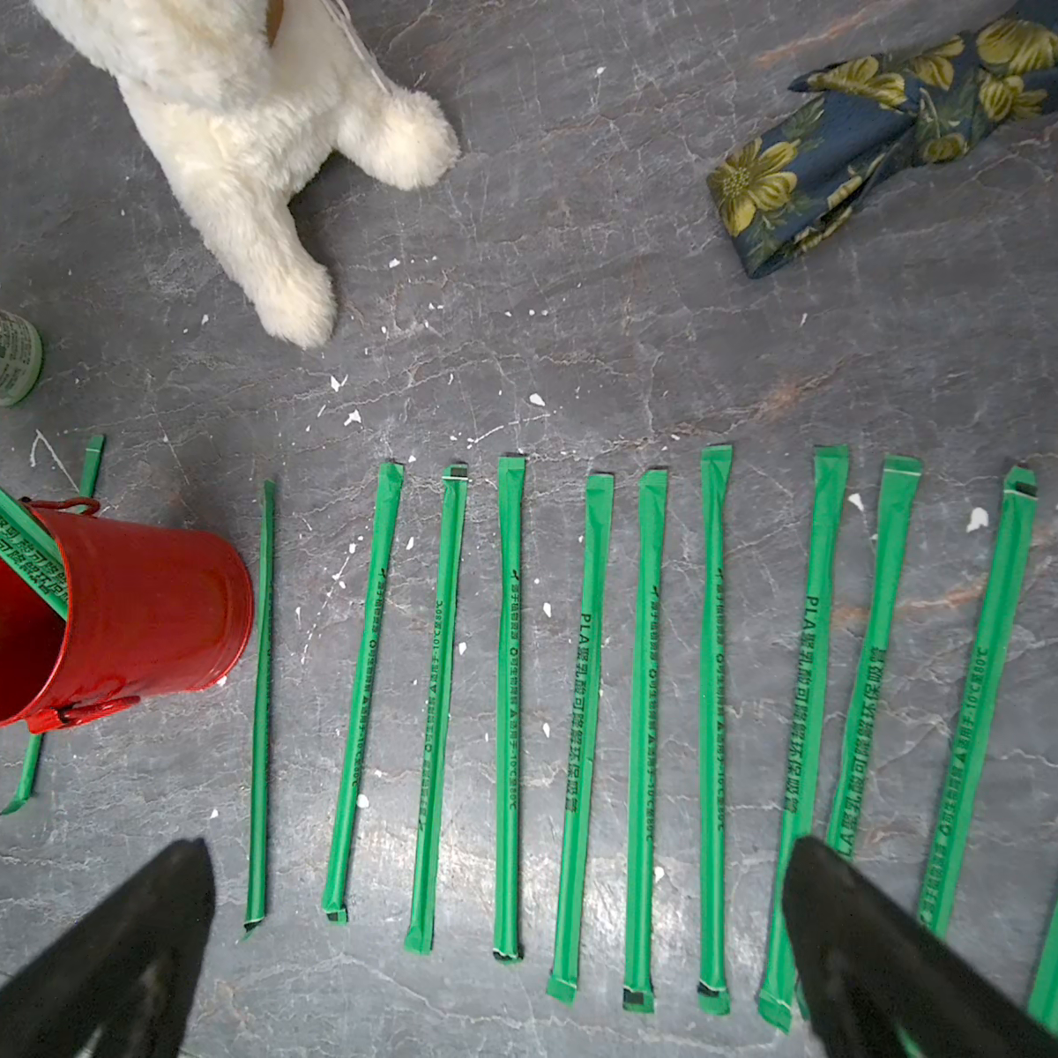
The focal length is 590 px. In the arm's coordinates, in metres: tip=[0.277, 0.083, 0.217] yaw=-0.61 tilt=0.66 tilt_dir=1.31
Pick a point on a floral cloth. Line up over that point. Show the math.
Floral cloth: at (882, 128)
Where the gripper would land: (620, 707)
Error right in the picture ≈ 0.122 m
Error up in the picture ≈ 0.236 m
Picture right, in the arm's axes = (cos(yaw), sin(yaw)) = (cos(-0.61), sin(-0.61)) = (0.820, -0.573)
Picture up, in the arm's axes = (-sin(yaw), cos(yaw)) = (0.573, 0.820)
Move = error right × picture right + error up × picture up = 0.122 × (0.820, -0.573) + 0.236 × (0.573, 0.820) = (0.235, 0.124) m
Target = tip + move = (0.277, 0.083) + (0.235, 0.124) = (0.512, 0.207) m
Length of the move = √(0.235² + 0.124²) = 0.266 m
Lined up before moving (within 0.02 m)? 0.266 ≥ 0.02, so no
